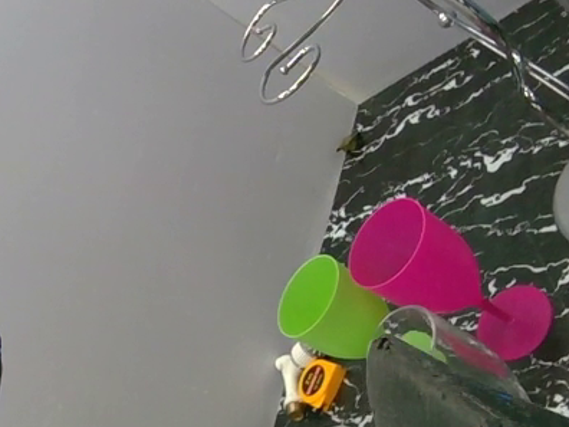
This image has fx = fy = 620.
- the spot at x=469, y=283 depth value (inches): 21.1
- measured depth of the spot at x=385, y=180 (inches): 35.2
- depth to the spot at x=6, y=125 (inches): 28.0
- more distant: the spot at x=312, y=140 or the spot at x=250, y=384: spot at x=312, y=140
- distance between the spot at x=312, y=140 and the spot at x=249, y=352 (inches): 14.1
- measured distance the spot at x=181, y=305 to the spot at x=469, y=283 (inches): 14.9
